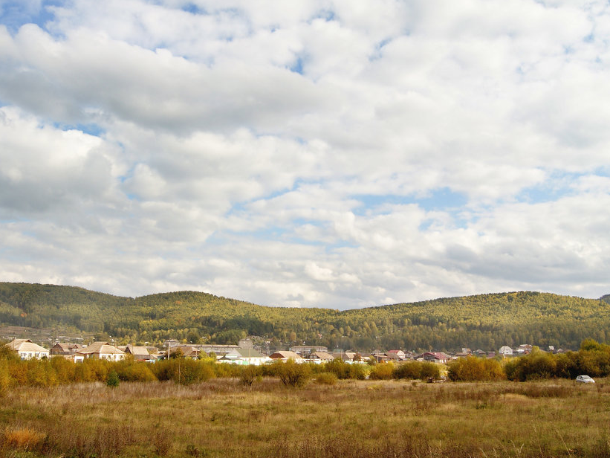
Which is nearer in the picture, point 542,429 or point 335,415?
point 542,429

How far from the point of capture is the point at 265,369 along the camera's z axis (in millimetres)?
55868

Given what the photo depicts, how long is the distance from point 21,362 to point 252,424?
116ft

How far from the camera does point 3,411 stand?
21.9 meters

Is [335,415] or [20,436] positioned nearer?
[20,436]

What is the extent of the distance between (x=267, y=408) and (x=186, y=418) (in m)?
6.65

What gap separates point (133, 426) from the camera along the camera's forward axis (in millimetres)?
19756

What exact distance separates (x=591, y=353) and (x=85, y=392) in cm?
5229

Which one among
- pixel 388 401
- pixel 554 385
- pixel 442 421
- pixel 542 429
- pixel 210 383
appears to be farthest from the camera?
pixel 210 383

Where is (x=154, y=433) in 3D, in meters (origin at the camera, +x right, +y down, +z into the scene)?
(-5.81, 7.83, 17.66)

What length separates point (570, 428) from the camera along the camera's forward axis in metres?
17.3

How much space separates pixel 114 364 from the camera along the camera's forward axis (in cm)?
5614

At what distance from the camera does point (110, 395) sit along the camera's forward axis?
33.8m

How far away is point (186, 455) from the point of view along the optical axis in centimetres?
1443

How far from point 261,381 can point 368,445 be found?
39.2 m

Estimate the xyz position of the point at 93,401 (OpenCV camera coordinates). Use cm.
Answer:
(-1401, 1140, 3021)

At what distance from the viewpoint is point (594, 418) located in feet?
65.1

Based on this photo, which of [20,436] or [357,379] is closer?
[20,436]

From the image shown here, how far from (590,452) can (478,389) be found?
26076 mm

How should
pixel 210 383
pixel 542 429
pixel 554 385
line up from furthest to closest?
pixel 210 383
pixel 554 385
pixel 542 429

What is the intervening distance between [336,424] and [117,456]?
10.1 metres

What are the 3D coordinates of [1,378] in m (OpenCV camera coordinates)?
(-17.62, 8.71, 26.20)

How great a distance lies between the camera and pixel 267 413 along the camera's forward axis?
26284mm
